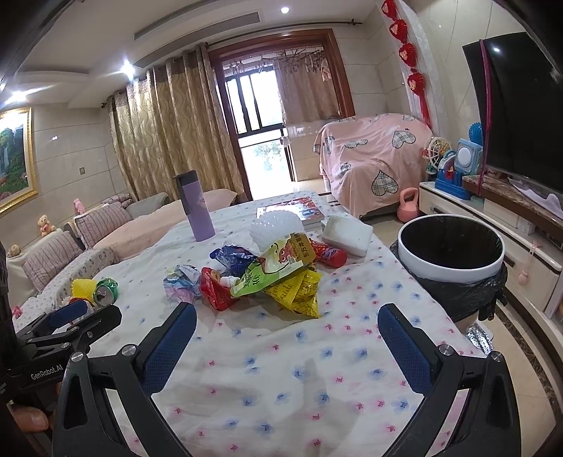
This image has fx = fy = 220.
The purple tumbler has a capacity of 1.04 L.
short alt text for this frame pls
Gripper facing a pile of wrappers in a home
What distance is the spot at pixel (296, 117) from the camera at? A rough figure will do.
316 centimetres.
Give me the range from the camera to the black liner at pixel (451, 253). A rough figure will do.
35 centimetres.
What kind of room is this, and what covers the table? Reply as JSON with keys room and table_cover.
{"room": "living room", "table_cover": "white cloth with small floral print"}
Give an estimate of the distance between the yellow wrapper at pixel (297, 293) and the point at pixel (347, 233). A rough figure will do.
15 centimetres.
Check the photo: how much farther is the yellow wrapper at pixel (297, 293) than the spot at pixel (257, 411)? A rough figure will do.
9 centimetres.
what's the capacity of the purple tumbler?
The purple tumbler holds 1.04 L.
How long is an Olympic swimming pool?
50 metres
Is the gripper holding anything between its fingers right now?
No, it's empty
